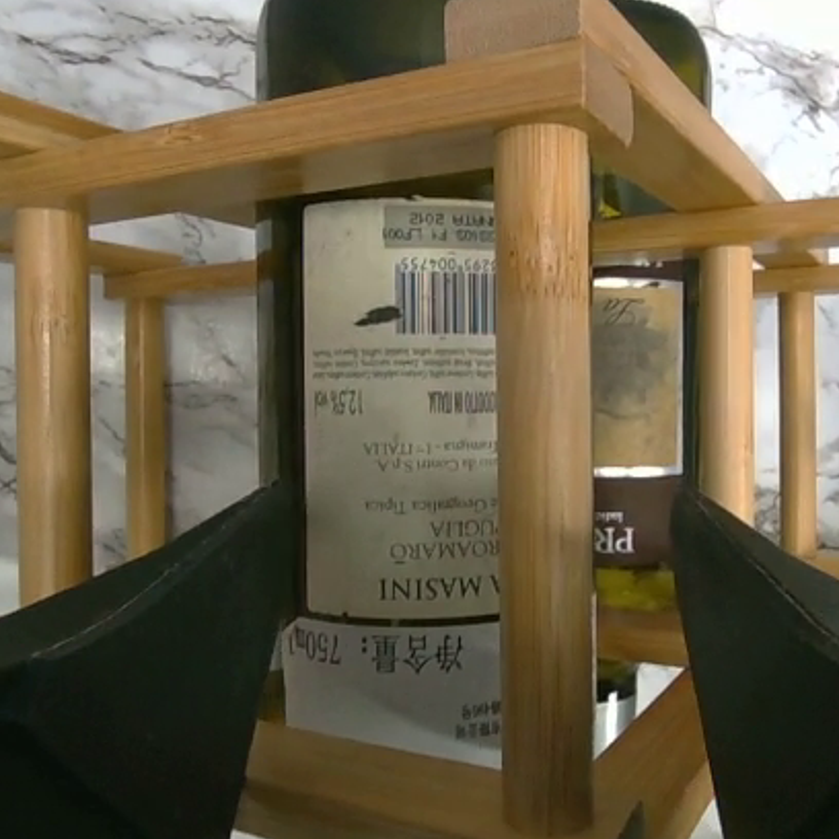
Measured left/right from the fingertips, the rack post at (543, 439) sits 10 mm to the right.
